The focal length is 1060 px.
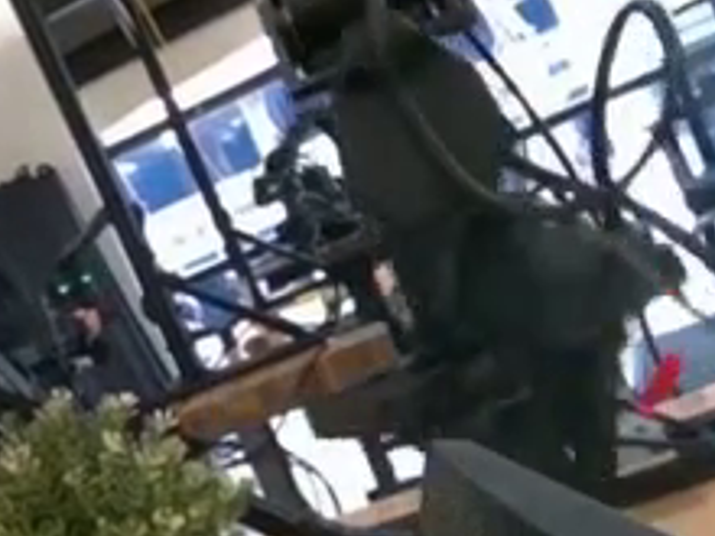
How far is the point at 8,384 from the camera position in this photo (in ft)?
2.474

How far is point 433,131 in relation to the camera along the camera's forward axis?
44.1 cm

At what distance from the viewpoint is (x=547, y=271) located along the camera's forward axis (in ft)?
1.453

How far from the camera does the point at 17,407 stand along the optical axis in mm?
746

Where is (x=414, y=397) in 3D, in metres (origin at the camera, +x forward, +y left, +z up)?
(0.433, -0.020, -0.052)

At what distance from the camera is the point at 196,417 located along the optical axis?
185.5cm

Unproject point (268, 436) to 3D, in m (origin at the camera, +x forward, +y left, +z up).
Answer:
(1.847, 0.160, -0.294)

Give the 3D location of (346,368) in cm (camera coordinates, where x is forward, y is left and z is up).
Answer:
(186.0, 2.7, -17.4)

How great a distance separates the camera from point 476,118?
0.445 meters

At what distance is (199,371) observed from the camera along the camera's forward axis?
203.9cm

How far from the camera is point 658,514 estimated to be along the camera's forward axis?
2.379ft

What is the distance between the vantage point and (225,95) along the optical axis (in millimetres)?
4249

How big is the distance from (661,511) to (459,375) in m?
0.337
